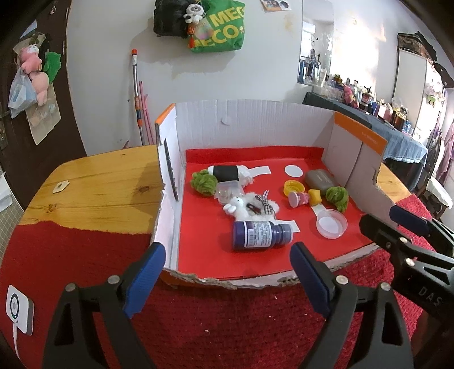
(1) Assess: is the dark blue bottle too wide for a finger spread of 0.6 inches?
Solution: Yes.
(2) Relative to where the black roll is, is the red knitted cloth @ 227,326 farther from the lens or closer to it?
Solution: closer
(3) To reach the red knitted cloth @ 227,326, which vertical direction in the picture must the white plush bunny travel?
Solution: down
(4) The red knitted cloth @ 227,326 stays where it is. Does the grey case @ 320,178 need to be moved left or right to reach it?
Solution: left
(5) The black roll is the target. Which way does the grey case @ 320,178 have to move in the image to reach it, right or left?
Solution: left
